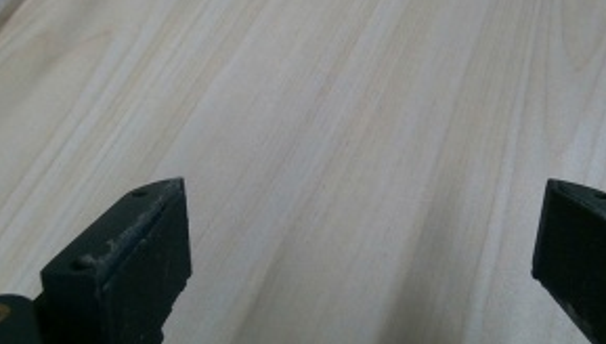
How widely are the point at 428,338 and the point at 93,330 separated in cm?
9.1

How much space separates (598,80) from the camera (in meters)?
0.162

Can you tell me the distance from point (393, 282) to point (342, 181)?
3.5 cm

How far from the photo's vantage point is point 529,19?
17.5 centimetres

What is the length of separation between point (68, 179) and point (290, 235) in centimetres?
7.4

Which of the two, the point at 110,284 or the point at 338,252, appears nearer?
the point at 110,284

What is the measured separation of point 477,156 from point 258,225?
0.246ft

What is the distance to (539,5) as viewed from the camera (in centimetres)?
17.9

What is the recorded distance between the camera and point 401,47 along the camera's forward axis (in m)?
0.170

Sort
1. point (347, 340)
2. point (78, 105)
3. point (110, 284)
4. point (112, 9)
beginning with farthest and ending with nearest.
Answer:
point (112, 9), point (78, 105), point (347, 340), point (110, 284)

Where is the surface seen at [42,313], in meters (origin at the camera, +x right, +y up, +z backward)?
(-0.037, -0.020, -0.066)

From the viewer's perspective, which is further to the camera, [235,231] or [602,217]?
[235,231]

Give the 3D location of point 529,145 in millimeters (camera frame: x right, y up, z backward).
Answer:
(77, 9, -150)

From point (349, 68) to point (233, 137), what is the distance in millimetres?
49

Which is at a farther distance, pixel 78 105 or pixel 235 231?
pixel 78 105

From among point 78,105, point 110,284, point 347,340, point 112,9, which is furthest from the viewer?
point 112,9

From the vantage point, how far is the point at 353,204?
0.467 ft

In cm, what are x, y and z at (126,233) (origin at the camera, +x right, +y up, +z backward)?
(-2.8, -1.0, -7.3)

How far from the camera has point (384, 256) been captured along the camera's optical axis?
0.442 feet

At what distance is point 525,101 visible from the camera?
158mm

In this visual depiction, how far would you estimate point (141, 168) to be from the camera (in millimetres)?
150

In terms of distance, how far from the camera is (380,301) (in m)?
0.129

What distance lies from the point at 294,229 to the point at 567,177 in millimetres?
91
